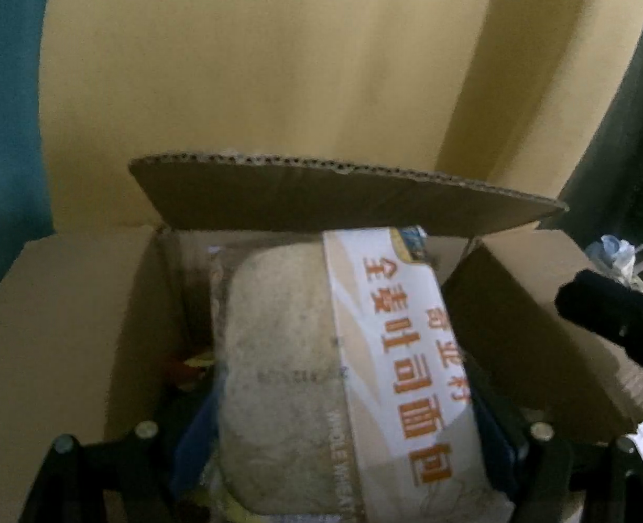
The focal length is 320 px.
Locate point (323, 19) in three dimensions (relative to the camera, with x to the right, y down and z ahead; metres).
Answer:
(-0.002, -0.138, 0.145)

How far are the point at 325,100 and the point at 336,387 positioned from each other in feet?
0.574

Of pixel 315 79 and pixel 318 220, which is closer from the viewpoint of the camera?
pixel 315 79

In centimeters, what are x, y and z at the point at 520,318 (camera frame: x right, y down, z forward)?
(16.1, 4.5, 22.3)

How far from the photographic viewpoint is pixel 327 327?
0.104 meters

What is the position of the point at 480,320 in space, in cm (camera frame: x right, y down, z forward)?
(14.5, 5.3, 26.5)

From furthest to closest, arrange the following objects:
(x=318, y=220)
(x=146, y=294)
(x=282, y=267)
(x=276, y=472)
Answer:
1. (x=318, y=220)
2. (x=146, y=294)
3. (x=282, y=267)
4. (x=276, y=472)

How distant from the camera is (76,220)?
17.3 cm

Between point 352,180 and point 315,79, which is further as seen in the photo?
point 315,79

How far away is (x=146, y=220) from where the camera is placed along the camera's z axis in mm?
190

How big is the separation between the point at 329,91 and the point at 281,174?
0.312 ft

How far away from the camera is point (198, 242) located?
21.8 centimetres

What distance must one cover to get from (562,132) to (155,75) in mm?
291

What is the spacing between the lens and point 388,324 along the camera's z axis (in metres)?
0.104

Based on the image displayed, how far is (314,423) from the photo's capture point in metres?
0.088

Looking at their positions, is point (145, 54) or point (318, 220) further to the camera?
point (318, 220)

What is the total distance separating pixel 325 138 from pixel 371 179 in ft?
0.314

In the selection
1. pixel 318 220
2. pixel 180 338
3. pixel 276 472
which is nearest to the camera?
pixel 276 472

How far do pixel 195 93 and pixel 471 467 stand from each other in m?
0.204

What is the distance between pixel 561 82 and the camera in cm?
16.6

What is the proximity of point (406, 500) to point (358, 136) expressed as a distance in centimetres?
24.6

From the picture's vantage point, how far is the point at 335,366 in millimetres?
96

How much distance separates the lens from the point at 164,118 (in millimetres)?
152
